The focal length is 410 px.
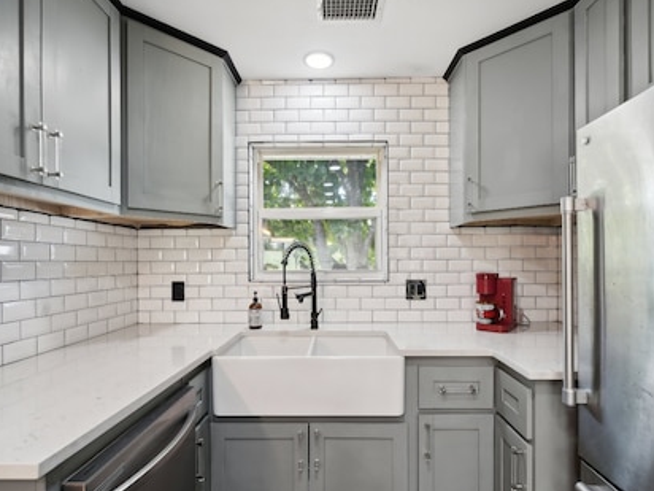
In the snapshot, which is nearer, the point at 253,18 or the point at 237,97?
the point at 253,18

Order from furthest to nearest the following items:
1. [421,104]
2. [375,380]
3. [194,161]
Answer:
[421,104] → [194,161] → [375,380]

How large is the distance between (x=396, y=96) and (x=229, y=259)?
1.36 m

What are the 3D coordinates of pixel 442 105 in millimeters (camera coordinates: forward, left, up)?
(2407, -672, 803)

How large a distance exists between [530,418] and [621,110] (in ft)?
3.34

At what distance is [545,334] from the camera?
6.61 ft

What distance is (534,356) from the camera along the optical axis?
1.56 m

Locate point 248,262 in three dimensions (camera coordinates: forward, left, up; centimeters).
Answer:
(240, 45, -11)

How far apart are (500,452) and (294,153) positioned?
1.89 meters

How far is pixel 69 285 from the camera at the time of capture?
1766 mm

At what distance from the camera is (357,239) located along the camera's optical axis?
2.47 m

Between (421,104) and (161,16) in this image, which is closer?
(161,16)

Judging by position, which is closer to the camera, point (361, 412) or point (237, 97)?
point (361, 412)

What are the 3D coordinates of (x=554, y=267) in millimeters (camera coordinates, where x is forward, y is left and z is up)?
(2308, -1303, -132)

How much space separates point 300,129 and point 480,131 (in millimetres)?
995

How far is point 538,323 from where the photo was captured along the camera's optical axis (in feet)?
7.57

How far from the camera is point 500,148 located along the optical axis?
1951 millimetres

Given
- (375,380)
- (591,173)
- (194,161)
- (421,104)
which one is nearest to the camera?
(591,173)

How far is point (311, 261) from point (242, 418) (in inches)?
36.0

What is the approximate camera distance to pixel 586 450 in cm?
118

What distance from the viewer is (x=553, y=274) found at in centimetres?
232

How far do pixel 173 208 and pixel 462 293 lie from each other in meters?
1.61

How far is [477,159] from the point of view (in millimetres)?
2044
